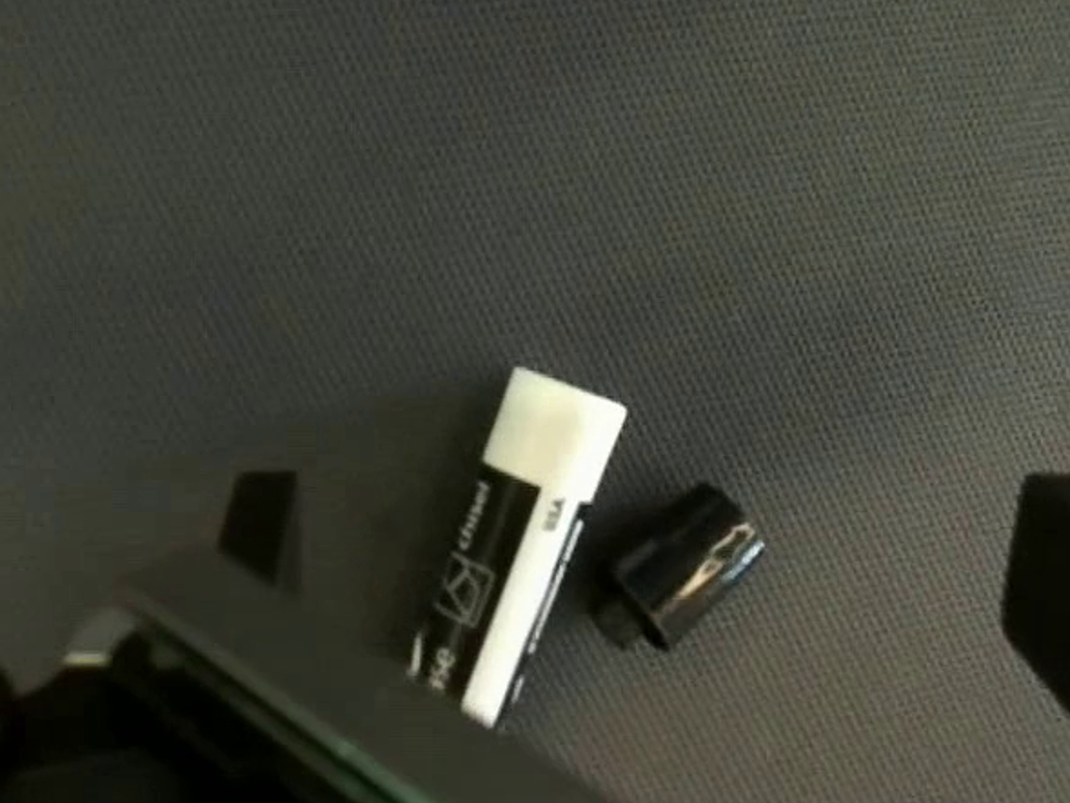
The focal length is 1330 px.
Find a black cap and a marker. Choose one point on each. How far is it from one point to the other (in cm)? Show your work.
Black cap: pixel (698, 544), depth ≈ 22.4 cm
Marker: pixel (553, 438), depth ≈ 21.4 cm
Offset across the image ≈ 3.1 cm
Depth offset = 22.4 - 21.4 = 1.0 cm
Distance = √(offset across the image² + depth offset²) = √(3.1² + 1.0²) = 3.3 cm
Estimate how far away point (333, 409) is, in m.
0.21
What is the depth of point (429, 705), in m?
0.10
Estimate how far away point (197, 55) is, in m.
0.20
